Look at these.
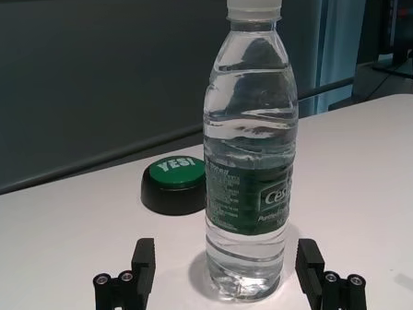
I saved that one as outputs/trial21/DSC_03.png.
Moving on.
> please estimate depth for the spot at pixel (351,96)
About 125.6 centimeters
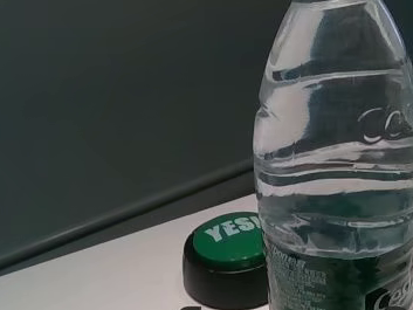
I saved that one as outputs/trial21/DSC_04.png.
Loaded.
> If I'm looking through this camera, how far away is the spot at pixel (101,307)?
About 32.1 centimeters
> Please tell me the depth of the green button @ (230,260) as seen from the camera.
About 28.9 centimeters
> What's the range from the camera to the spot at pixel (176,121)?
About 86.6 centimeters
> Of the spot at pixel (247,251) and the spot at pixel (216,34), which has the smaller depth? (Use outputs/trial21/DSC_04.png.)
The spot at pixel (247,251)
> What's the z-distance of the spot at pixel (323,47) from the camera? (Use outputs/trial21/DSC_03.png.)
About 132.7 centimeters
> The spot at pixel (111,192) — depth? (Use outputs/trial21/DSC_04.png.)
About 84.8 centimeters
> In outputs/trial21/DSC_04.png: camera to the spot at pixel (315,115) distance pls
About 14.9 centimeters
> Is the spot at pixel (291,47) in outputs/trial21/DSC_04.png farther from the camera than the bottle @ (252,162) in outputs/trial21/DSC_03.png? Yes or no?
No
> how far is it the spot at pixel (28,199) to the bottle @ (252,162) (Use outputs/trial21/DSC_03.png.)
About 29.8 centimeters
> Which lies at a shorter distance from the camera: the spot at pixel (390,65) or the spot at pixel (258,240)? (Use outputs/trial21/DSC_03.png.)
The spot at pixel (258,240)
